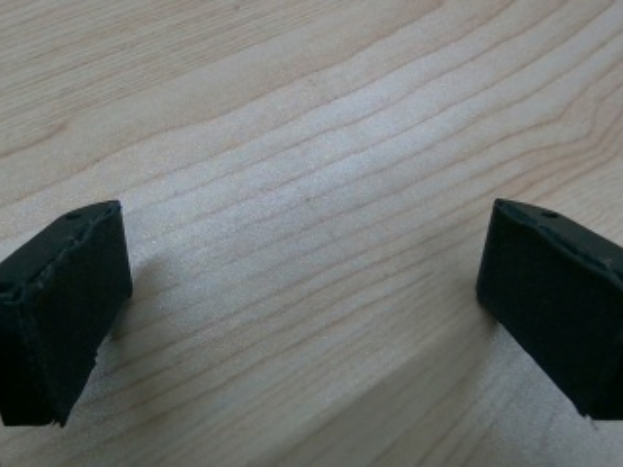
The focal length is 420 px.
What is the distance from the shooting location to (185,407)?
89 millimetres

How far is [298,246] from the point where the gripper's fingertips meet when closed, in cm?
0.8

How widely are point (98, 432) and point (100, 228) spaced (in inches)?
1.73

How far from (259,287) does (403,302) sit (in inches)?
1.36

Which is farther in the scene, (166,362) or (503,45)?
(503,45)

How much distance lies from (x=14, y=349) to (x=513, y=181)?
0.391 ft

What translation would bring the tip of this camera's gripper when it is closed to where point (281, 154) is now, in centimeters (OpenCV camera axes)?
(-0.4, -1.7, 0.9)

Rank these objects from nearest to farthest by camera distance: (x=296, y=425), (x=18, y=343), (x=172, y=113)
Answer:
1. (x=18, y=343)
2. (x=296, y=425)
3. (x=172, y=113)

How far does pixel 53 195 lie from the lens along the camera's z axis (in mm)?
106

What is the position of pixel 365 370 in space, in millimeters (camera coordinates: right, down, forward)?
(12, 31, 95)

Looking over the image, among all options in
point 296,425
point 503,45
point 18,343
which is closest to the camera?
point 18,343

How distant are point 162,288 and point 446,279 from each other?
6.9 centimetres

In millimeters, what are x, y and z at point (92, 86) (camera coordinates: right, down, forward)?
(-65, -44, 121)

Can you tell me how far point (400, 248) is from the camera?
108 millimetres

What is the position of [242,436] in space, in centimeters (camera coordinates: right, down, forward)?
(-1.5, 4.3, 8.7)

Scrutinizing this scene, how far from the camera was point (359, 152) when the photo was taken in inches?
4.67

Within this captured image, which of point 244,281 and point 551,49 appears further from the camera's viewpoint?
point 551,49

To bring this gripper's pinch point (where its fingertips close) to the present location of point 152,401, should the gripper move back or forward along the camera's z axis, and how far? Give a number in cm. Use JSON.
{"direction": "back", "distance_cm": 1.9}

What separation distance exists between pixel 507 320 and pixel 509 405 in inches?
0.84

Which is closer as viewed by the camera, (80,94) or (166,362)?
(166,362)

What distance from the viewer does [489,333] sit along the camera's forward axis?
0.101m

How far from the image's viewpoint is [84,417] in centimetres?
8.6

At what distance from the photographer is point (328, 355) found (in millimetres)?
96

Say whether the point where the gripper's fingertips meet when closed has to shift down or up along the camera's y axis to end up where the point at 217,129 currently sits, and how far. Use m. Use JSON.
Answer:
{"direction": "up", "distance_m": 0.025}

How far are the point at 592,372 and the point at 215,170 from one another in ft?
0.299

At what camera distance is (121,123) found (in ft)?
0.381

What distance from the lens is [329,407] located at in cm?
9.1
